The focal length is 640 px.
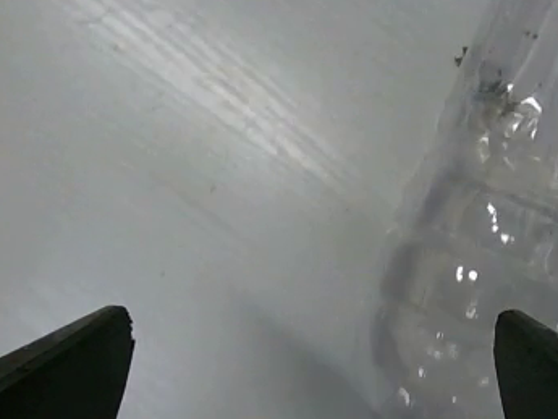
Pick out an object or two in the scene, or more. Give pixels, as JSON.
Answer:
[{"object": "ribbed clear plastic bottle", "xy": [547, 151]}]

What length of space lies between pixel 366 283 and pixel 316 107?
0.066 meters

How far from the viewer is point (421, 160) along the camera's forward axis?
0.740 ft

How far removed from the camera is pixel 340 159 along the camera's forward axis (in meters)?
0.230

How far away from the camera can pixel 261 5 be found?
0.233m

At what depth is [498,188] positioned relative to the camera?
0.222 m

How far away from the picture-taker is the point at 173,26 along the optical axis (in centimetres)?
23.8

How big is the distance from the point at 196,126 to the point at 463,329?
0.400 ft

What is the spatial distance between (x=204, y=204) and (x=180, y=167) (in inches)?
0.64

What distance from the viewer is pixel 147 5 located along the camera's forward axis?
0.785 ft

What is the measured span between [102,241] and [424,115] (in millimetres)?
127

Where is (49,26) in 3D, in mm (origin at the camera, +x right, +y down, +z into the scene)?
(-84, -67, 245)

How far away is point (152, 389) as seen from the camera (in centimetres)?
24.0

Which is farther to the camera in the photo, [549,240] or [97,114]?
[97,114]

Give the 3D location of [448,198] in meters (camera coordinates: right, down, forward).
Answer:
(0.061, -0.004, 0.224)

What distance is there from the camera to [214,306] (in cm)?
23.7
